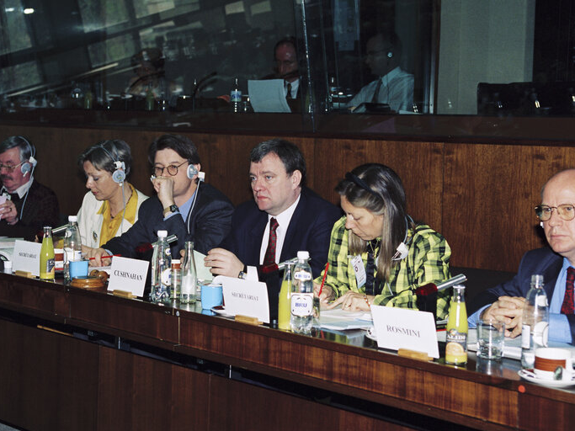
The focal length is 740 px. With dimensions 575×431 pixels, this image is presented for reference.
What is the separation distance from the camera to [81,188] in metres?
5.35

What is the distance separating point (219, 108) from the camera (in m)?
4.78

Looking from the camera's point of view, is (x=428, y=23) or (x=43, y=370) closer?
(x=43, y=370)

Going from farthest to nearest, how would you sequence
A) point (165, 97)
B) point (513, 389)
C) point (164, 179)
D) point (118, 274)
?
point (165, 97) → point (164, 179) → point (118, 274) → point (513, 389)

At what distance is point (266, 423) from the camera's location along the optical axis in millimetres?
2187

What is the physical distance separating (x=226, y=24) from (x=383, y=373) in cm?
425

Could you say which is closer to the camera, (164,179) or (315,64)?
(164,179)

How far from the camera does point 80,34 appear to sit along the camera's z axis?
635cm

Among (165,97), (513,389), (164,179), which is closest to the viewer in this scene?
(513,389)

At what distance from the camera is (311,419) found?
2078 millimetres

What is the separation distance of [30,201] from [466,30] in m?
2.67

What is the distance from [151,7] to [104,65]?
66 cm

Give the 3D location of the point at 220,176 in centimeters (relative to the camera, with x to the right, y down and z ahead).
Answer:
(-40, -23, 443)

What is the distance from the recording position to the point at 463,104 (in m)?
3.68

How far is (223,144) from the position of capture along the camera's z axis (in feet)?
14.5

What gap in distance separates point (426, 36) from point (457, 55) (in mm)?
229

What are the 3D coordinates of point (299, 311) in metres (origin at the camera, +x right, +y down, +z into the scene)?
(0.03, 0.27, 2.09)

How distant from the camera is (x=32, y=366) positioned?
292cm

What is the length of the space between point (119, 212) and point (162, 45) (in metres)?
2.67

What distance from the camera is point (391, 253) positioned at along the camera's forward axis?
104 inches

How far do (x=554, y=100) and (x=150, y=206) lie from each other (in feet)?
6.43

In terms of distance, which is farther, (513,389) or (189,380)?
(189,380)

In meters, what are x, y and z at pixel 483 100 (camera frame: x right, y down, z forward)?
(0.96, -0.56, 3.61)
